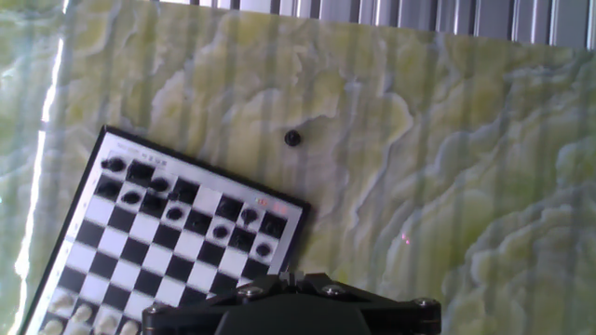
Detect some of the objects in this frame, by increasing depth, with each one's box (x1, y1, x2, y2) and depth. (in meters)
white chess piece: [72, 304, 92, 323], 0.376 m
white chess piece: [48, 294, 74, 313], 0.376 m
black chess piece: [101, 157, 126, 172], 0.376 m
black chess piece: [122, 191, 141, 205], 0.378 m
black chess piece: [97, 181, 120, 198], 0.379 m
black chess piece: [149, 178, 169, 192], 0.379 m
black chess piece: [127, 162, 155, 181], 0.379 m
black chess piece: [167, 208, 183, 221], 0.379 m
black chess piece: [142, 196, 163, 210], 0.380 m
black and white chessboard: [22, 127, 309, 335], 0.380 m
black chess piece: [213, 226, 228, 238], 0.381 m
black chess piece: [230, 234, 247, 249], 0.381 m
black chess piece: [240, 208, 258, 225], 0.382 m
black chess piece: [256, 244, 271, 257], 0.382 m
black chess piece: [284, 129, 302, 147], 0.395 m

